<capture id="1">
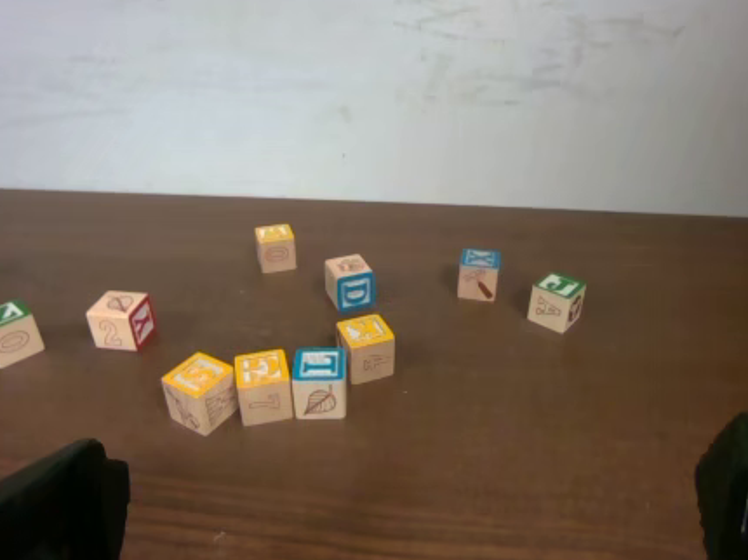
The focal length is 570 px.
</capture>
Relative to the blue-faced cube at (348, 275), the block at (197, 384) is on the left in the image.
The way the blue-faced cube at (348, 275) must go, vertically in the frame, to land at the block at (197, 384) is down.
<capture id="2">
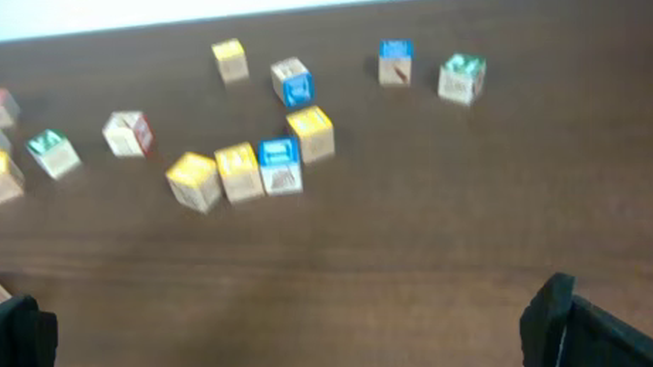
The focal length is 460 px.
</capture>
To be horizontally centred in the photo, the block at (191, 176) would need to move right.
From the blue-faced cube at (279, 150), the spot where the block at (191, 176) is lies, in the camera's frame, 7 cm left, 2 cm down and 0 cm back.
